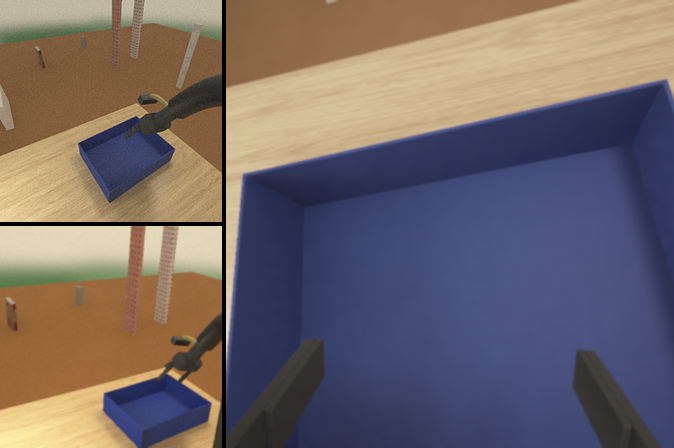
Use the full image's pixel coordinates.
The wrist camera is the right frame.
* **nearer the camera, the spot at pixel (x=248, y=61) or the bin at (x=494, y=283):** the bin at (x=494, y=283)
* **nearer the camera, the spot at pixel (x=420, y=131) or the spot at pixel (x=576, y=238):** the spot at pixel (x=576, y=238)
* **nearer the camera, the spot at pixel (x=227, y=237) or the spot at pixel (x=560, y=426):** the spot at pixel (x=560, y=426)
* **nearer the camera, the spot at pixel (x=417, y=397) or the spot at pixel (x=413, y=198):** the spot at pixel (x=417, y=397)
